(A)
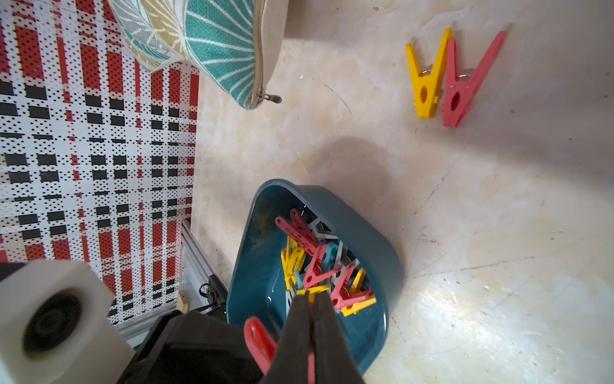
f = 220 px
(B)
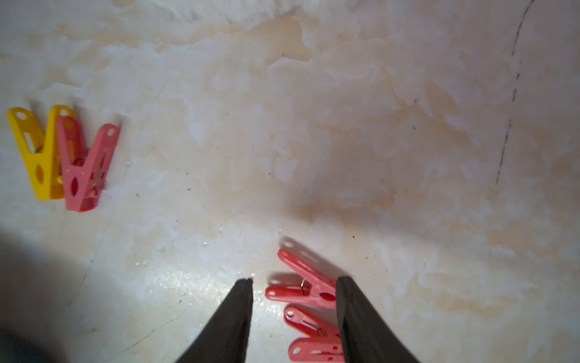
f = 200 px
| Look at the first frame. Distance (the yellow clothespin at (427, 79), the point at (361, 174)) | 8.9 centimetres |
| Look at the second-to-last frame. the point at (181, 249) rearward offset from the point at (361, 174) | 42.4 centimetres |
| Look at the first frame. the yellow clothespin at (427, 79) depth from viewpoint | 15.5 centimetres |
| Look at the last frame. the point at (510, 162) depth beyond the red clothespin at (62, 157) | 2.3 centimetres |
